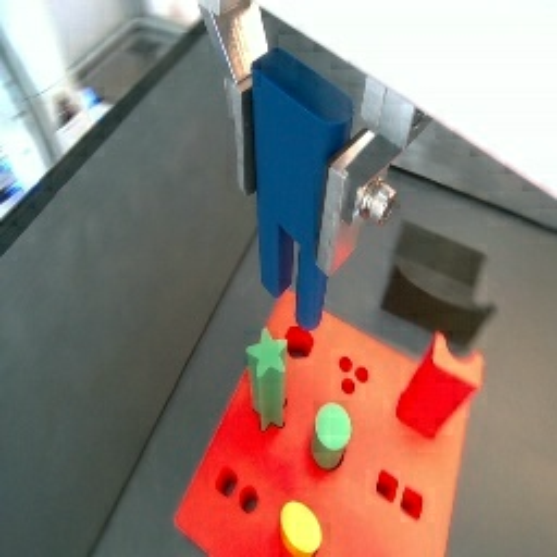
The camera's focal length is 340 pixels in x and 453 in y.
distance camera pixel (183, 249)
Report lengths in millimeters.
450mm
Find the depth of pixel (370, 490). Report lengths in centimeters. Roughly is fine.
33cm
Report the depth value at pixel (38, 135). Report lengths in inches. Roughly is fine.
19in
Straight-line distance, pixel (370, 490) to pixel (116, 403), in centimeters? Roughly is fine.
28cm
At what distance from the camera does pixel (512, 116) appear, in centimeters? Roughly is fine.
7cm
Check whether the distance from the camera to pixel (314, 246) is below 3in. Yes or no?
No
